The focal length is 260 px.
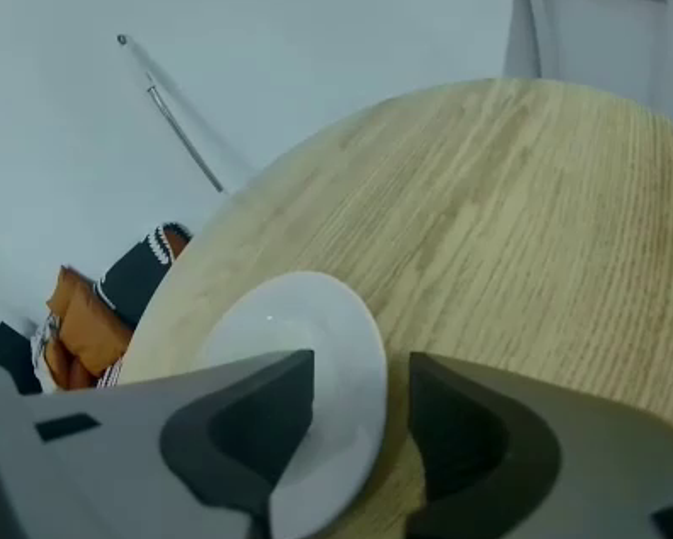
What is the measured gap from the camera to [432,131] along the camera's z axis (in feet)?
0.66

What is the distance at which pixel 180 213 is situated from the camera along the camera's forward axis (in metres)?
0.81

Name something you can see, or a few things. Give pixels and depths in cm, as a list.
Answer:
- plate [345,373]: 12.1 cm

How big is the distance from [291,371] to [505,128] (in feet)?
0.70

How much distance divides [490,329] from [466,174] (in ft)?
0.35

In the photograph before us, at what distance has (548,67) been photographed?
0.46m

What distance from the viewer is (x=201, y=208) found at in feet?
2.65

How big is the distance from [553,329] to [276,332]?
138 mm

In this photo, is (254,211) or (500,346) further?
(254,211)

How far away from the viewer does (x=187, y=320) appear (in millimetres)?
236

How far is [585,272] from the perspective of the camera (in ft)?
0.27

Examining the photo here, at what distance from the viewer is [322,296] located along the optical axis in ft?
0.46

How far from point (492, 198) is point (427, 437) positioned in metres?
0.13

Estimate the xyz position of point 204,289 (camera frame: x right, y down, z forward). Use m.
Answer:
(-0.134, 0.023, 0.252)

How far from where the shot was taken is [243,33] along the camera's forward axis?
1.440 ft

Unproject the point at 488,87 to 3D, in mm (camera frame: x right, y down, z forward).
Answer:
(158, -187, 198)

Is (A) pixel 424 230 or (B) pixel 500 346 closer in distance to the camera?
(B) pixel 500 346
